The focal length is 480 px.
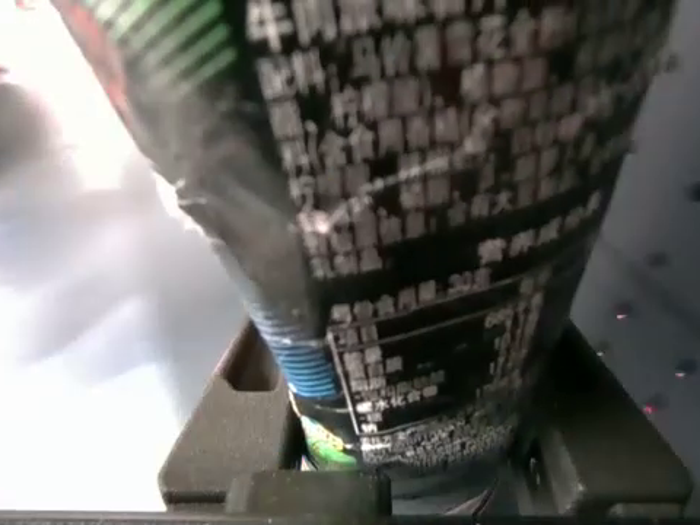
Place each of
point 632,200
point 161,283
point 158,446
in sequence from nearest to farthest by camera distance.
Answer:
point 632,200
point 158,446
point 161,283

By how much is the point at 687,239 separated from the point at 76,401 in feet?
0.78

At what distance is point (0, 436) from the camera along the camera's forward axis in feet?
0.65

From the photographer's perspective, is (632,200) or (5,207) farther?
(5,207)

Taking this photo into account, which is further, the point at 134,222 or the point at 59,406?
the point at 134,222

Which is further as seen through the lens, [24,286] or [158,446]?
[24,286]

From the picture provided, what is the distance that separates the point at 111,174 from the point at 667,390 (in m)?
0.34

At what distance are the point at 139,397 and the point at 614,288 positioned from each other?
195 mm

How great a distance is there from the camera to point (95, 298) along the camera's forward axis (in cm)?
24.9

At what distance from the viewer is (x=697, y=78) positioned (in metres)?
0.12

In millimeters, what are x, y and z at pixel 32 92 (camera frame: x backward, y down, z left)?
(-403, -142, 265)

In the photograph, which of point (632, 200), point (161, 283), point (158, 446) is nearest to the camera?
point (632, 200)

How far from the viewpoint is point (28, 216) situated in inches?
11.81

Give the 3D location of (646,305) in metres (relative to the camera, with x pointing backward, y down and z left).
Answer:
(-0.153, 0.014, -0.098)

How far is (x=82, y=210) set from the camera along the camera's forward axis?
0.30 m

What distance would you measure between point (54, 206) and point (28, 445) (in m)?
0.17

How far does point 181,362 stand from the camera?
218 mm

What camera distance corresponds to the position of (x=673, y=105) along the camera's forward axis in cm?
12.6

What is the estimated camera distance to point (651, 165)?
137 millimetres

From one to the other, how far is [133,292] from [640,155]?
9.20 inches

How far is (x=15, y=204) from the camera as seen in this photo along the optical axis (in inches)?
12.14

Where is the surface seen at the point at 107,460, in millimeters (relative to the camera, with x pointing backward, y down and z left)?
(-188, 78, 95)

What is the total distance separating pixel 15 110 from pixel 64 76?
0.06 meters
